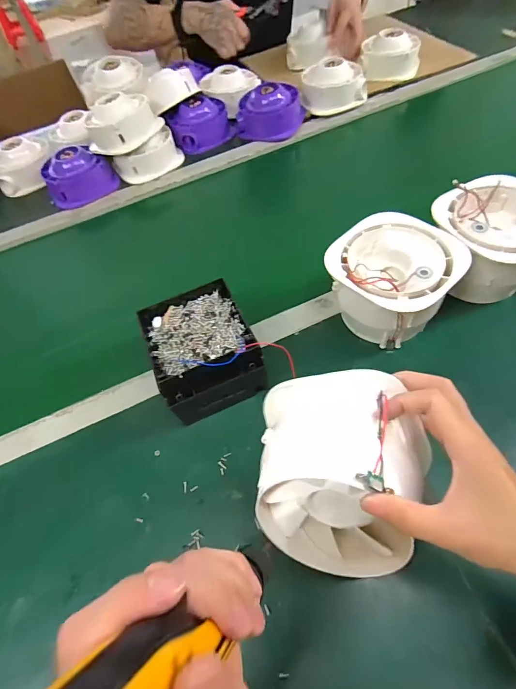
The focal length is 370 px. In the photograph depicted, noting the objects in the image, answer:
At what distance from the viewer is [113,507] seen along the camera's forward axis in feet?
1.328

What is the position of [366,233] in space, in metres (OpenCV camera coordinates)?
(0.136, -0.138, 0.460)

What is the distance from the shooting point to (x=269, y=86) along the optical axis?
2.567 feet

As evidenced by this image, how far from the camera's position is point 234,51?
3.077 ft

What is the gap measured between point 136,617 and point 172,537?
0.267 m

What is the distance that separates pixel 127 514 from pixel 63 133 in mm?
823

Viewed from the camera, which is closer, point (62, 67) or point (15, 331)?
point (15, 331)

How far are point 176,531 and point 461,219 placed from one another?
1.601 feet

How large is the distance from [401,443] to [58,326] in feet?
2.646

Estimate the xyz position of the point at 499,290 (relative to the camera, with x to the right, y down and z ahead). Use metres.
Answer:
(0.305, -0.068, 0.464)

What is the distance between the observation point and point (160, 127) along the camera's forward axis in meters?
0.745

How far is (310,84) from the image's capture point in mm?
793

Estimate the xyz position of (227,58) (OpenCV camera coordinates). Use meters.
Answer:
(-0.077, -0.732, 0.942)

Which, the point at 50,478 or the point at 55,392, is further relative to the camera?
the point at 55,392

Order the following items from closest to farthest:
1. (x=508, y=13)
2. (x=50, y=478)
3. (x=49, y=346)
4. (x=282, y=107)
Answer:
(x=50, y=478), (x=282, y=107), (x=49, y=346), (x=508, y=13)

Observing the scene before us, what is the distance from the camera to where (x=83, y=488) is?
42.2 cm

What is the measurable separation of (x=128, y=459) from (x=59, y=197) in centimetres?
56.4

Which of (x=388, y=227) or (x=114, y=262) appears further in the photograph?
(x=114, y=262)

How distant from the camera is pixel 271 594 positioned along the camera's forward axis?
0.338 m

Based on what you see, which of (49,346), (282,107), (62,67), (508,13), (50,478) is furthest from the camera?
(62,67)

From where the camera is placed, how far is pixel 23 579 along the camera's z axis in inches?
15.06

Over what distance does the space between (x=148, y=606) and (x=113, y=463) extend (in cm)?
32.3

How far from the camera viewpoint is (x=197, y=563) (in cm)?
17.9
